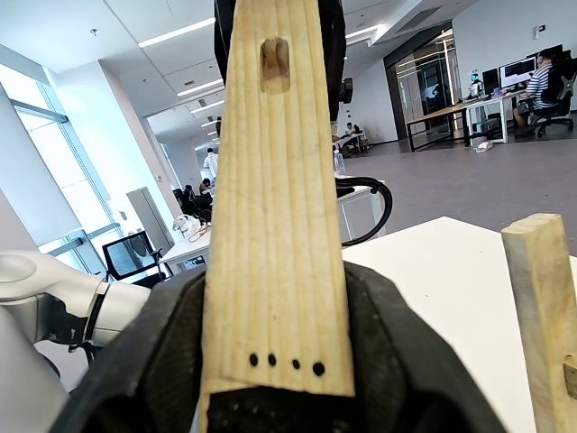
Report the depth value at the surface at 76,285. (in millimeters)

296 millimeters

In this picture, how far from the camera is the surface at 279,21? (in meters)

0.11 meters

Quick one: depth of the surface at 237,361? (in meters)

0.07 meters

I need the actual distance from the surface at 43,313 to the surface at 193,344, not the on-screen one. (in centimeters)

31 centimeters

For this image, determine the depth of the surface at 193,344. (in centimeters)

7 centimeters

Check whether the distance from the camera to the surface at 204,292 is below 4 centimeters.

no

